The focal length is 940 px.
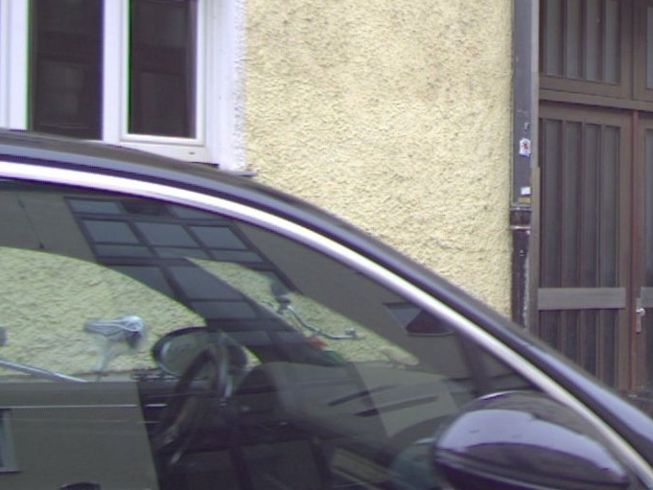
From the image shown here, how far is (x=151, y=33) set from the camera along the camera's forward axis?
1132 cm

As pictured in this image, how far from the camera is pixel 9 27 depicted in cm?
526

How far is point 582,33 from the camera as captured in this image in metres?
6.92

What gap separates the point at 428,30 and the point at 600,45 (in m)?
1.74

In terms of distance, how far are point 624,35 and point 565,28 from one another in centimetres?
67

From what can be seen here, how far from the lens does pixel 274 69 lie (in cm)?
557

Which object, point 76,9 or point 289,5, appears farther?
point 76,9

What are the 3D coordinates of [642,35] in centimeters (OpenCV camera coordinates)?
(249, -159, 717)

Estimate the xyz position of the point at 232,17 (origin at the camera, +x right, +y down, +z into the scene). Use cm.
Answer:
(-51, -123, 546)

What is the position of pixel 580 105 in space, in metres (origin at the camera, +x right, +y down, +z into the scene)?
(1.92, -1.01, 6.94)

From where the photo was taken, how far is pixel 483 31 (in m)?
6.11

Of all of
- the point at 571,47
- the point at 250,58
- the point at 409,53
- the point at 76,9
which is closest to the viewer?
the point at 250,58

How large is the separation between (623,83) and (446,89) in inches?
75.4

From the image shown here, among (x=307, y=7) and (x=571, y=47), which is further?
(x=571, y=47)

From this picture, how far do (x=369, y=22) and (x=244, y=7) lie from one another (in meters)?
0.77

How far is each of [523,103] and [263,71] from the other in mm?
1813

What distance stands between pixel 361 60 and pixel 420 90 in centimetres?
45

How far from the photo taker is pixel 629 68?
714 cm

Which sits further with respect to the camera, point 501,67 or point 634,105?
point 634,105

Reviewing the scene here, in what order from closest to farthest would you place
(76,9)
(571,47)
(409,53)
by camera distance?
1. (409,53)
2. (571,47)
3. (76,9)

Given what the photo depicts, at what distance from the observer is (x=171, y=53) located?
419 inches

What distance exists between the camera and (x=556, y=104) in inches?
266

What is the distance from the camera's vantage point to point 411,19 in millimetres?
5903
